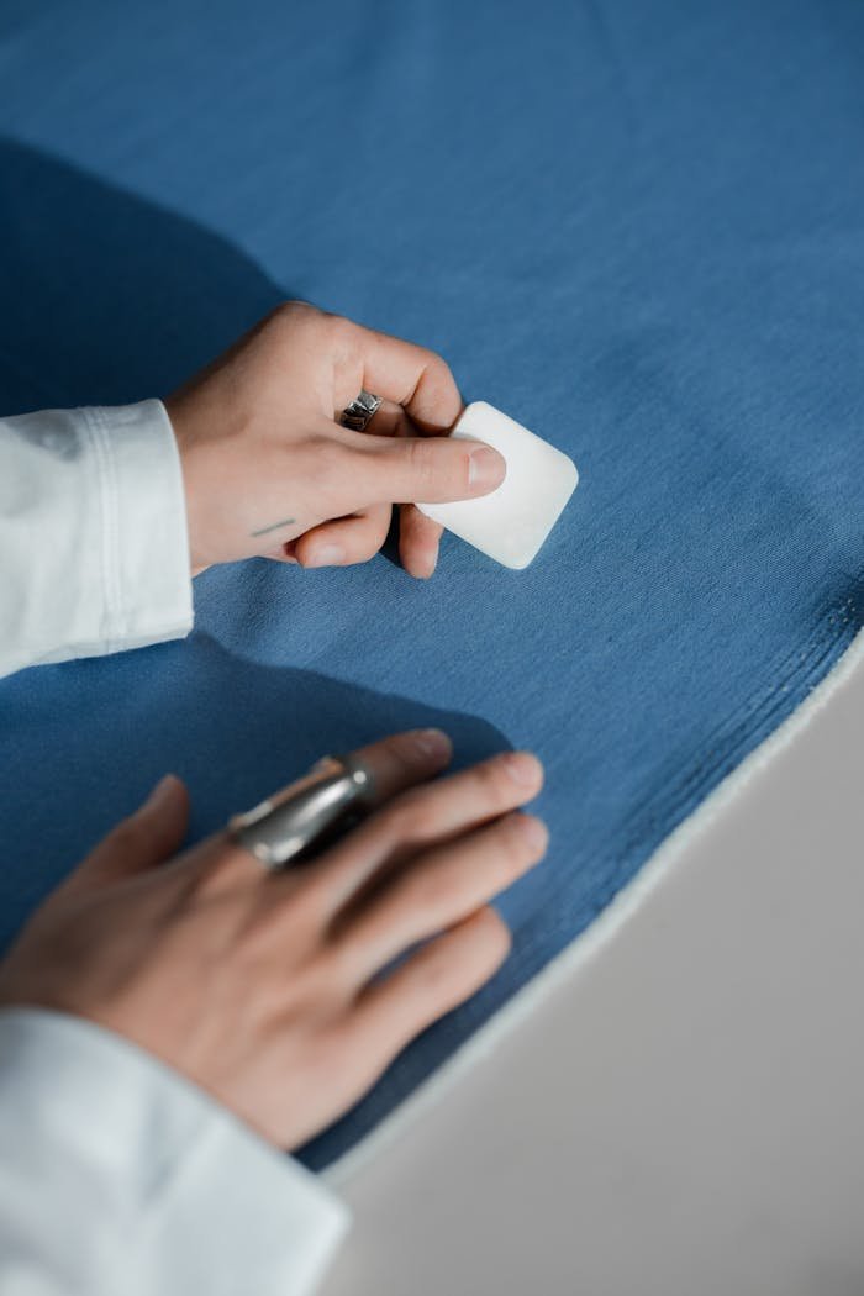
The longest visible dimension of the chunky silver ring at (304, 810) is 4.8 centimetres.
The camera's distance to the white cuff at (140, 525) comes out to 59.7 centimetres.
The real width of the rectangular chalk block is roughly 5.7 centimetres.
Width-wise, the chunky silver ring at (304, 810) comes in at 2.0 centimetres.
Between the white cuff at (140, 525) and the chunky silver ring at (304, 810), the distance is 12.9 centimetres.
